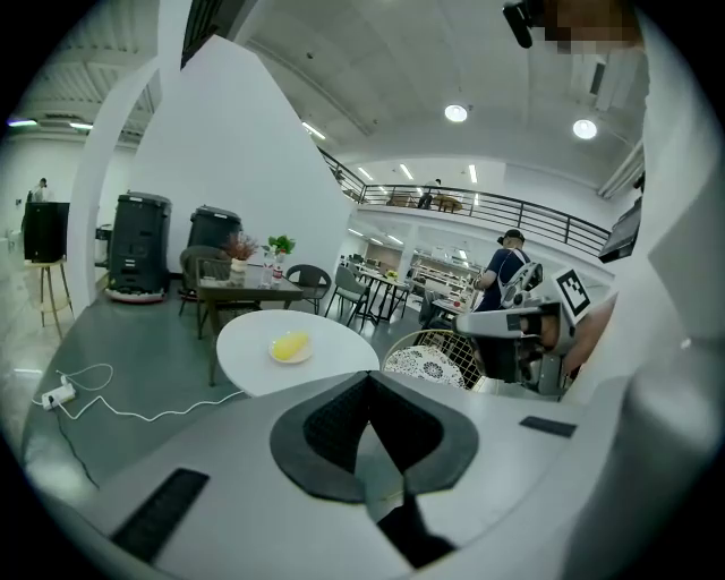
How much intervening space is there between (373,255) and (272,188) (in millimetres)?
3894

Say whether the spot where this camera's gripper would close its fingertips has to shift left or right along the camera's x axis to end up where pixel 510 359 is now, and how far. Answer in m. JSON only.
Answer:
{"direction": "right", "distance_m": 0.182}

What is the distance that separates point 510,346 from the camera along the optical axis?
17.0cm

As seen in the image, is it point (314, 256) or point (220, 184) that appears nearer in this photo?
point (220, 184)

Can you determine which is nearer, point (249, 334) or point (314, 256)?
point (249, 334)

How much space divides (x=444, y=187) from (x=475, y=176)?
1248 mm

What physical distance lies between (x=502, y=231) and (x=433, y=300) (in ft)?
10.362

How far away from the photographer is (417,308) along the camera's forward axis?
4726 mm

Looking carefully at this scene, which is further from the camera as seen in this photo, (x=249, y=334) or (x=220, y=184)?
(x=220, y=184)

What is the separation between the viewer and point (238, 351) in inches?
14.28

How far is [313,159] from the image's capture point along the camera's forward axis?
271.3 centimetres

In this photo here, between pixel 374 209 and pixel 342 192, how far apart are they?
1.896 m

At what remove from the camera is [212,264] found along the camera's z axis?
0.973 m

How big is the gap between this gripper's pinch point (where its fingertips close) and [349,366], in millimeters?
416

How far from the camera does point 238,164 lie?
1855 mm

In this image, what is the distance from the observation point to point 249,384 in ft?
0.946

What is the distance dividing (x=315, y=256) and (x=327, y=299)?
1048 millimetres

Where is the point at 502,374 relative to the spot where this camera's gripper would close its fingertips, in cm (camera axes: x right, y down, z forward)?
(18.1, 6.5, 7.4)

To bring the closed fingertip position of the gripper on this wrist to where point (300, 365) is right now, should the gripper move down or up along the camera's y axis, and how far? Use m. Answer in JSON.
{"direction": "down", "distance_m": 0.149}

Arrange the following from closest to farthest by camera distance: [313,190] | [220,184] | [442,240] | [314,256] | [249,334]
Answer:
[249,334], [220,184], [313,190], [314,256], [442,240]

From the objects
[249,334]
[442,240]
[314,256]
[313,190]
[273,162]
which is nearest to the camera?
[249,334]

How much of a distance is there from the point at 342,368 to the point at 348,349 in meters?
0.116

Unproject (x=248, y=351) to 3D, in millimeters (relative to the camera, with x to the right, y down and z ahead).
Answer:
(-305, 165, 382)

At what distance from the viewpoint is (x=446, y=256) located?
4553mm

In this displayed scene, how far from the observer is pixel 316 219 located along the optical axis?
3.263m

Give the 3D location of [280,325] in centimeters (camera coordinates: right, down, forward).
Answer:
(-31.2, 13.5, 58.2)

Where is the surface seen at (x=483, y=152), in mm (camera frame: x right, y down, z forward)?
(3258, -3791, 3412)
